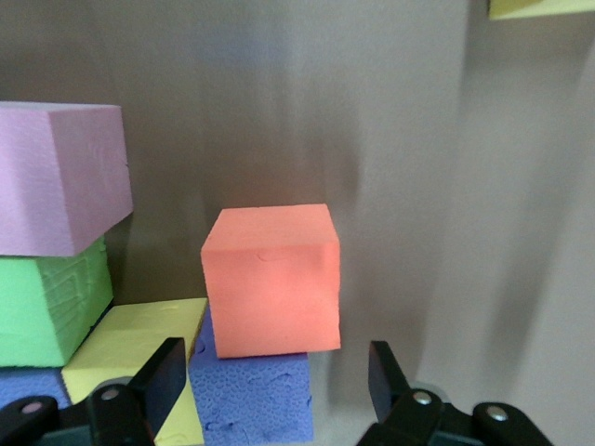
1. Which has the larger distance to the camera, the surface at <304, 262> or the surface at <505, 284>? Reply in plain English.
The surface at <505, 284>, by depth.
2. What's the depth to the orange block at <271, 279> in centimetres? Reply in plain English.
About 15.6 centimetres from the camera.
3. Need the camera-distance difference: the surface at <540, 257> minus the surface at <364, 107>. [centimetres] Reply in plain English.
The surface at <540, 257> is 3.8 centimetres farther back.
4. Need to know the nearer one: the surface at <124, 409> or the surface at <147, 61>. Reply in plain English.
The surface at <124, 409> sits closer.
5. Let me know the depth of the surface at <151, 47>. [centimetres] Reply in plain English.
17.9 centimetres.
